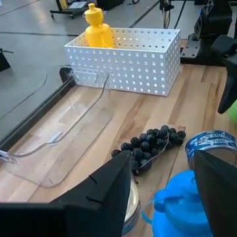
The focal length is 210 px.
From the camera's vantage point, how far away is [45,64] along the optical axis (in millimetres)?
3042

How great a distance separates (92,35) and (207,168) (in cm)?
58.2

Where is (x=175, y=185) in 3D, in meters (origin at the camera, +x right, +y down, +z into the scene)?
(0.048, 0.056, 0.173)

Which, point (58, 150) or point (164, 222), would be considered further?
point (58, 150)

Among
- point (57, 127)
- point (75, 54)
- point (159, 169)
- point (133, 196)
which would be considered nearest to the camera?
point (133, 196)

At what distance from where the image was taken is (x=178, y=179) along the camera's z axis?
0.174 meters

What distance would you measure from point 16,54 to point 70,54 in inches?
131.31

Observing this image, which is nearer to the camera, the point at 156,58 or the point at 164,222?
the point at 164,222

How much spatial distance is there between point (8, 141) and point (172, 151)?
1.192 ft

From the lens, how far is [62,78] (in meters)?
0.681

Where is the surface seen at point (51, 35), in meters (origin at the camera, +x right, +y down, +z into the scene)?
(-1.173, -1.456, 3.922)

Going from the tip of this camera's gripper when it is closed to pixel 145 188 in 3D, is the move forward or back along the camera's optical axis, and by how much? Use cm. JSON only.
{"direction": "forward", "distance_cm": 25.6}

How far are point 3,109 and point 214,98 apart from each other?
232.5 cm

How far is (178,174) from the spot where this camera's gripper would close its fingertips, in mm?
82

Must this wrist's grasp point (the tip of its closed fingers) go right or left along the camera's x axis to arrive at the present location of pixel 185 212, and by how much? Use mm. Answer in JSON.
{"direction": "right", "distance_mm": 31}

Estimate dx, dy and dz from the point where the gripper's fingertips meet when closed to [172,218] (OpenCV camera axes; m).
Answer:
(0.022, 0.063, 0.064)

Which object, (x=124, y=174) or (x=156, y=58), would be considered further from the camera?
(x=156, y=58)

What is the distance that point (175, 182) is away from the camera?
176mm

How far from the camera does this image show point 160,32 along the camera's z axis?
581mm

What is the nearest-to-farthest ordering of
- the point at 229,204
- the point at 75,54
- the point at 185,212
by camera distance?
the point at 229,204, the point at 185,212, the point at 75,54

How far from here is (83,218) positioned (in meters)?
0.046

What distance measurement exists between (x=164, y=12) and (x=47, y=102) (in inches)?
30.64

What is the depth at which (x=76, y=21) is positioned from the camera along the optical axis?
14.423 ft

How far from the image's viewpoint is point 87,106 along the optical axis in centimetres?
57.4

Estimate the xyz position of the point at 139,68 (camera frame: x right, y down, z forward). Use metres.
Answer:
(0.052, -0.123, 0.525)

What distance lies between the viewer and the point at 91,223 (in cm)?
5.0

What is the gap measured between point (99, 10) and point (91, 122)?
11.85 inches
